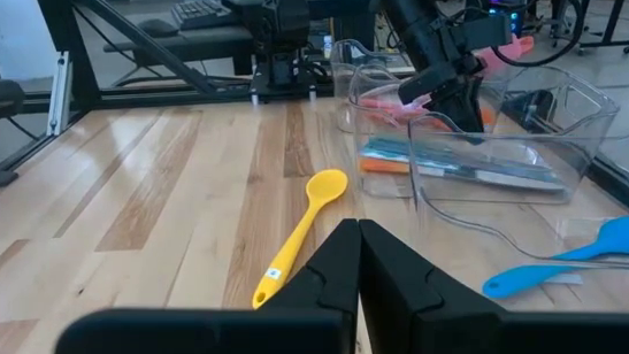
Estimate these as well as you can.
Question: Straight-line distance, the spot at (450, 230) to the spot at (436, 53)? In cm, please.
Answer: 19.4

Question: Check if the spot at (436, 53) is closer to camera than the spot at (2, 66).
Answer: yes

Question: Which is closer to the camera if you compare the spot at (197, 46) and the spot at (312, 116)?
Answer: spot at (312, 116)

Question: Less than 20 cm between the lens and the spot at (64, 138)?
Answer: no

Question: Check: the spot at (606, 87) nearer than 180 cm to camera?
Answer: no

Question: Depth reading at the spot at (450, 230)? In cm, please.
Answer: 36.1

